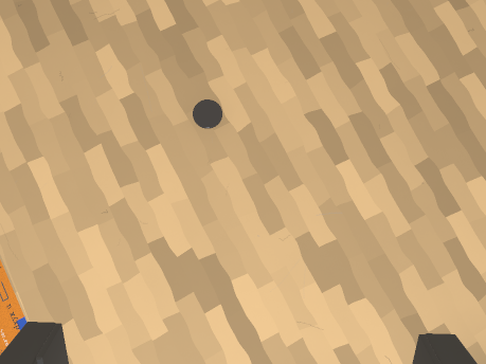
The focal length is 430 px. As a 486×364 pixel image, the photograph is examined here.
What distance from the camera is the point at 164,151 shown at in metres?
0.26

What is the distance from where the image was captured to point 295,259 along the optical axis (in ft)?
0.83

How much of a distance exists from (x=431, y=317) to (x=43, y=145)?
0.832ft

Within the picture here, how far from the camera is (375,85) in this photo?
277 millimetres

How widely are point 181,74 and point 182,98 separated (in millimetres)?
16

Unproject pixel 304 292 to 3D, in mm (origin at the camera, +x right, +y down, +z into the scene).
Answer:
(36, 65, 251)

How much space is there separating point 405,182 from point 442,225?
0.03 meters

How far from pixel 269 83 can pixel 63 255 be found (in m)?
0.16

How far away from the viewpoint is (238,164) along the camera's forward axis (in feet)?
0.86

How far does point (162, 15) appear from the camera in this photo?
279mm

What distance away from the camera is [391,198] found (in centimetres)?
26.4

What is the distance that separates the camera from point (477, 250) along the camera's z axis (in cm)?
26.0

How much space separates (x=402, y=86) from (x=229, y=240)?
14.8 cm

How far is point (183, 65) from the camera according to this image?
273 mm

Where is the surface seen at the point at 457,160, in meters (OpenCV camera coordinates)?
(0.133, -0.013, 0.270)

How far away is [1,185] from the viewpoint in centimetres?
25.3

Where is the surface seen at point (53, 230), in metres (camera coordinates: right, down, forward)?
(-0.112, 0.029, 0.250)
